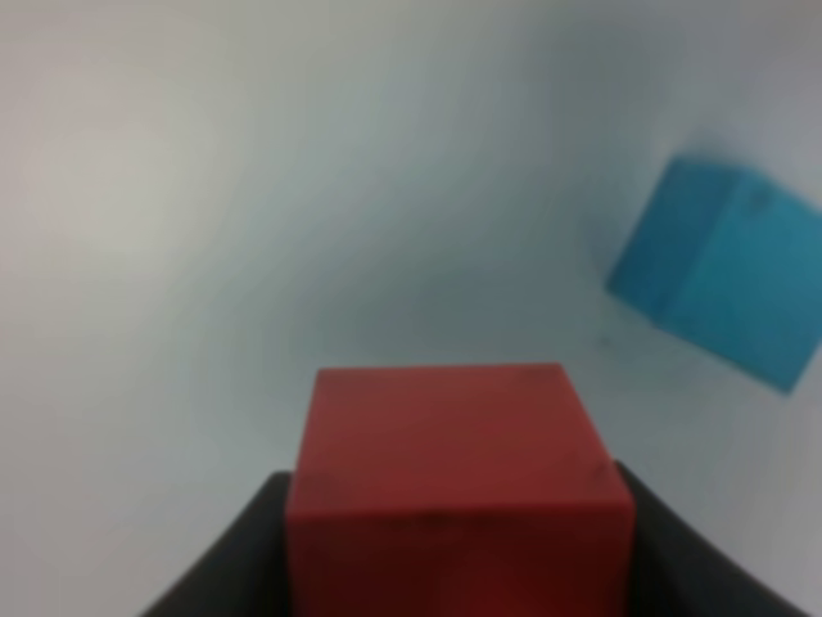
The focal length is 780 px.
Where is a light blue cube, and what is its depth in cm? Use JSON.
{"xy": [719, 270], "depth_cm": 18.7}
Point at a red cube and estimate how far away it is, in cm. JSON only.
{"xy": [456, 487], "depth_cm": 10.9}
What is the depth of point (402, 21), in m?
0.203
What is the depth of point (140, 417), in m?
0.219
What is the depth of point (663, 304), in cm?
19.4
